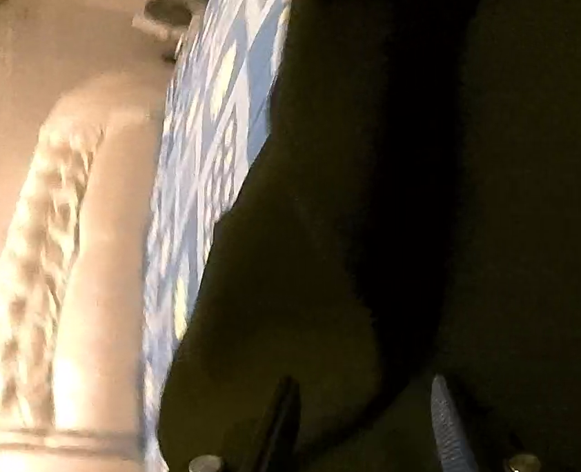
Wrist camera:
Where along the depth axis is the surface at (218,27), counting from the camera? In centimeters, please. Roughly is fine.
Approx. 80 centimeters.
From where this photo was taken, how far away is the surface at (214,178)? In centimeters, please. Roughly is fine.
Approx. 46 centimeters.
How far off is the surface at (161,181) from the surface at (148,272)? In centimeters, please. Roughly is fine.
Approx. 28 centimeters.
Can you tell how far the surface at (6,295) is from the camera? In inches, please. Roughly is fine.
Approx. 44 inches.
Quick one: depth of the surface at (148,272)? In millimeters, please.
Approx. 1180 millimeters.
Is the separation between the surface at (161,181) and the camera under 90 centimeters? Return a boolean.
False
